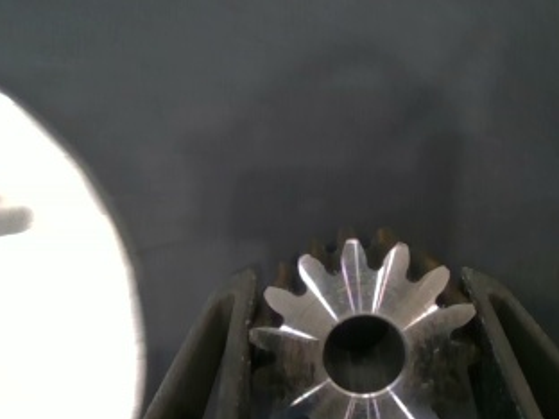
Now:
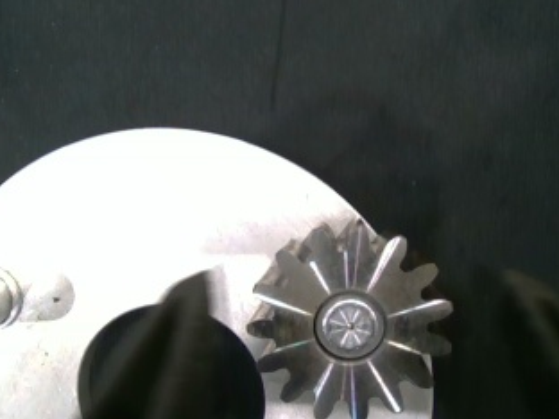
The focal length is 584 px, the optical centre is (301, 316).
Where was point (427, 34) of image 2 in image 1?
out of view
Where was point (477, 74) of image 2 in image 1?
out of view
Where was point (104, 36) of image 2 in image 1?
out of view
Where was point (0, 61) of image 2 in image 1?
out of view
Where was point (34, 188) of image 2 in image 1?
out of view
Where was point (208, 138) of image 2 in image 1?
out of view
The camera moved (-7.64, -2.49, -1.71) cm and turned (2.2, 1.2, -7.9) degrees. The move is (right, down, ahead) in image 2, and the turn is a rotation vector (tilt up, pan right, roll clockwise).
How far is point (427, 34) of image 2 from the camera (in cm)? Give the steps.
In image 1: out of view, so can't triangulate
Estimated depth ~ 14.0 cm
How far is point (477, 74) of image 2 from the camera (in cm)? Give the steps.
In image 1: out of view, so can't triangulate
Estimated depth ~ 14.0 cm
